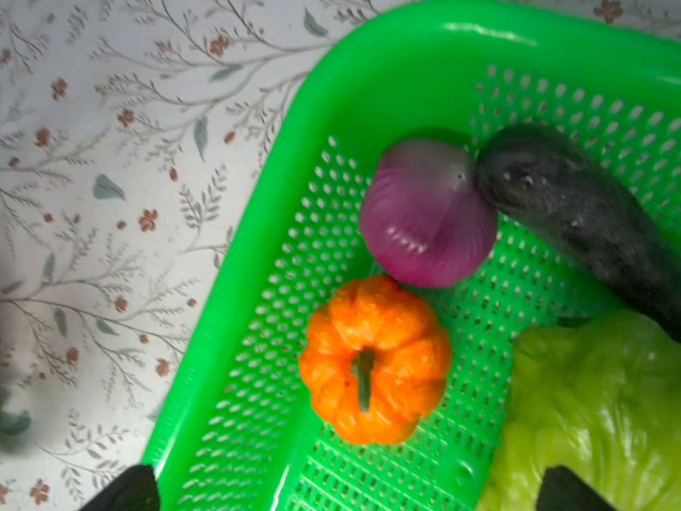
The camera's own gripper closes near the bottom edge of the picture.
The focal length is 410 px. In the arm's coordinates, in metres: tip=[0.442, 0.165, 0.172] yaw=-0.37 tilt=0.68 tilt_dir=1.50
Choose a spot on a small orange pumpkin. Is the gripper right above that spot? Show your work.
Small orange pumpkin: at (376, 358)
Where the gripper would land: (393, 411)
Offset right in the image: about -0.009 m
Offset up in the image: about 0.022 m
Image right, in the arm's axes = (cos(yaw), sin(yaw)) = (cos(-0.37), sin(-0.37)) = (0.932, -0.362)
Image up, in the arm's axes = (-sin(yaw), cos(yaw)) = (0.362, 0.932)
Move = offset right * image right + offset up * image up = -0.009 * (0.932, -0.362) + 0.022 * (0.362, 0.932) = (0.000, 0.024) m
New position = tip + move = (0.442, 0.165) + (0.000, 0.024) = (0.442, 0.189) m
Distance to move = sqrt(0.000^2 + 0.024^2) = 0.024 m
Lined up (within 0.02 m)? 0.024 >= 0.02, so no
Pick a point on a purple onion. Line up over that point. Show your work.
Purple onion: at (424, 221)
Where the gripper would land: (393, 411)
Offset right in the image: about 0.017 m
Offset up in the image: about 0.082 m
Image right, in the arm's axes = (cos(yaw), sin(yaw)) = (cos(-0.37), sin(-0.37)) = (0.932, -0.362)
Image up, in the arm's axes = (-sin(yaw), cos(yaw)) = (0.362, 0.932)
Move = offset right * image right + offset up * image up = 0.017 * (0.932, -0.362) + 0.082 * (0.362, 0.932) = (0.046, 0.070) m
New position = tip + move = (0.442, 0.165) + (0.046, 0.070) = (0.488, 0.235) m
Distance to move = sqrt(0.046^2 + 0.070^2) = 0.084 m
Lined up before moving (within 0.02 m)? 0.084 >= 0.02, so no
